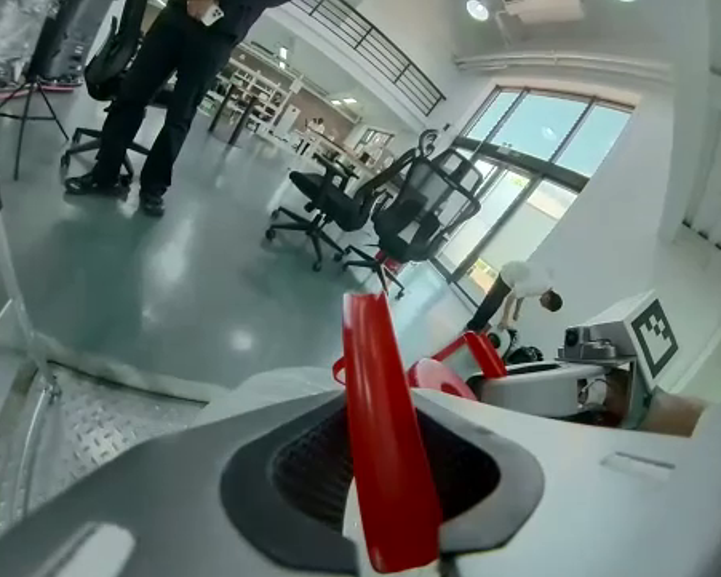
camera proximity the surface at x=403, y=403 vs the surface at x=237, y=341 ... the surface at x=403, y=403
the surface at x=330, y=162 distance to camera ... 1.3m
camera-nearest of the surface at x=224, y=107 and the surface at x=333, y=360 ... the surface at x=333, y=360
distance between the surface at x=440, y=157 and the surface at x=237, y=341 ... 1.4m
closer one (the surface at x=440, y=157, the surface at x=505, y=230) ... the surface at x=440, y=157
